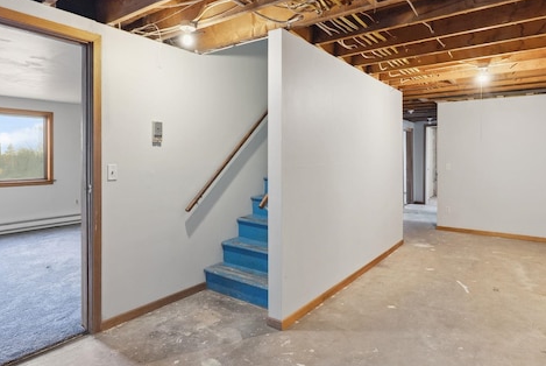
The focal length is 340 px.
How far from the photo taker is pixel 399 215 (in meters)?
4.83

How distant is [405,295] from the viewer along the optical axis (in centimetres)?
319

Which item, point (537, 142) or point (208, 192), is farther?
point (537, 142)

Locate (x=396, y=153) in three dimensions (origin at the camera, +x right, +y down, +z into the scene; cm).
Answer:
(168, -41, 466)

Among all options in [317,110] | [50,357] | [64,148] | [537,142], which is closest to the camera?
[50,357]

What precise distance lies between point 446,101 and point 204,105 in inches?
180

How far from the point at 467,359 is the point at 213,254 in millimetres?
2204

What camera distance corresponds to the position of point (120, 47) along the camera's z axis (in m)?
2.53

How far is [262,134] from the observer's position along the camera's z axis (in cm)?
400

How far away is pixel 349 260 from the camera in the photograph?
3485mm

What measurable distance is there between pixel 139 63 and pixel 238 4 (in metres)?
0.95

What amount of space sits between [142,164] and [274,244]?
3.96 feet

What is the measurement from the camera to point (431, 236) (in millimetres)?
5501

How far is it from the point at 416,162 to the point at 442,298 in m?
6.48

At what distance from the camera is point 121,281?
105 inches

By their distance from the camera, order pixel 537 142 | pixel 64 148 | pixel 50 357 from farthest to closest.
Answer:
pixel 64 148 → pixel 537 142 → pixel 50 357

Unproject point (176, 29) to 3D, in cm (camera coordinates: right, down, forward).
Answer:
(-75, -119, 261)

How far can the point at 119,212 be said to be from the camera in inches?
103

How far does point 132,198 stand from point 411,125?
7901 mm

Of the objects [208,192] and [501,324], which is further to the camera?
[208,192]

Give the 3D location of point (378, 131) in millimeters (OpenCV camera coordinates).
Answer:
(1273, -628, 4086)

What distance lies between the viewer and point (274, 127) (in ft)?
8.24

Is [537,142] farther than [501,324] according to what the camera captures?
Yes
